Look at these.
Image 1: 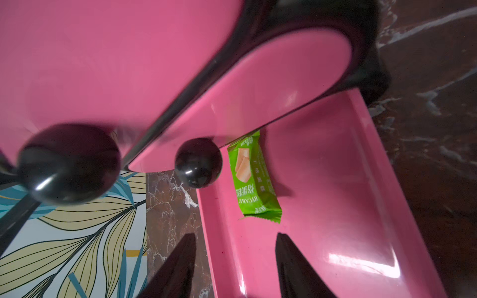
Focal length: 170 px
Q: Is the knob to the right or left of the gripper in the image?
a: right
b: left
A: b
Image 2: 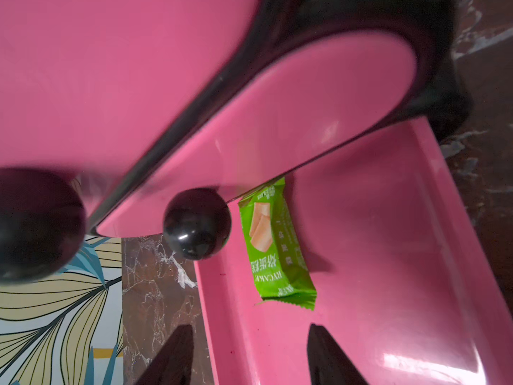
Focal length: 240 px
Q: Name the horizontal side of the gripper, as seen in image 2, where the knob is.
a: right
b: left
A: b
